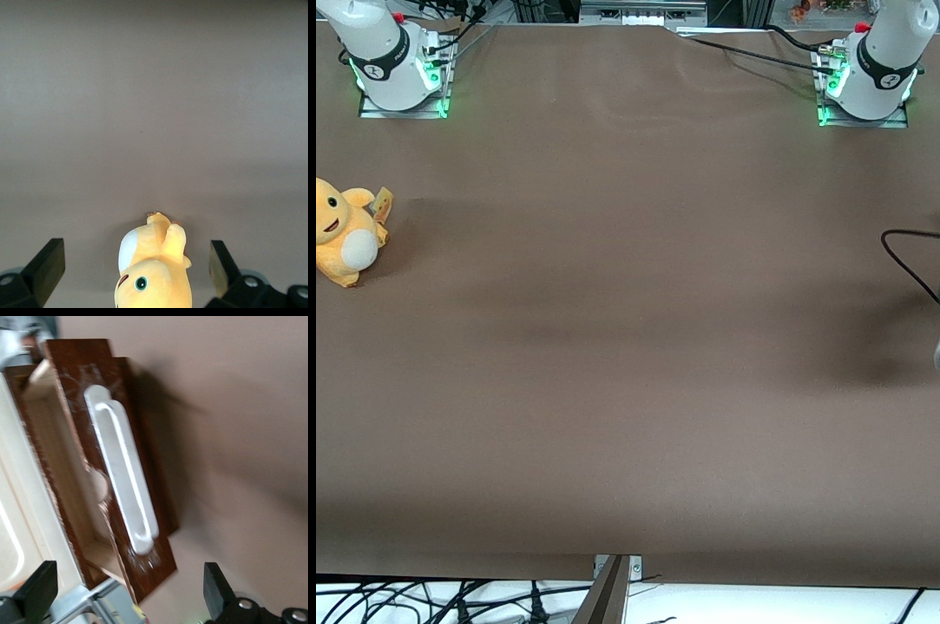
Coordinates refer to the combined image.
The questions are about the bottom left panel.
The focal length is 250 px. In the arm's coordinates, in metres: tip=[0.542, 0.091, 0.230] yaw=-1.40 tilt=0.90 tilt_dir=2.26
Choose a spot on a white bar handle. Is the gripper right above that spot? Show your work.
White bar handle: at (123, 485)
Where the gripper would land: (281, 445)
Gap right in the picture ~ -0.105 m
Gap up in the picture ~ -0.037 m
Picture right, in the arm's axes = (cos(yaw), sin(yaw)) = (cos(-1.40), sin(-1.40)) = (0.170, -0.985)
Picture up, in the arm's axes = (-sin(yaw), cos(yaw)) = (0.985, 0.170)
Move = gap right * picture right + gap up * picture up = -0.105 * (0.170, -0.985) + (-0.037) * (0.985, 0.170) = (-0.054, 0.097) m
Target = tip + move = (0.542, 0.091) + (-0.054, 0.097) = (0.488, 0.188) m
Length of the move = sqrt((-0.054)**2 + 0.097**2) = 0.111 m
Lined up (within 0.02 m)? 0.111 >= 0.02, so no
